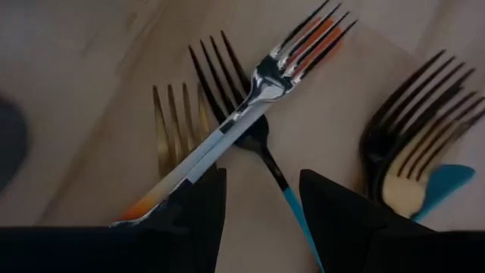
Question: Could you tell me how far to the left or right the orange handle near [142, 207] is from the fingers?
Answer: 5.4 cm left

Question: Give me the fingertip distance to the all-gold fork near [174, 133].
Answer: 4.9 cm

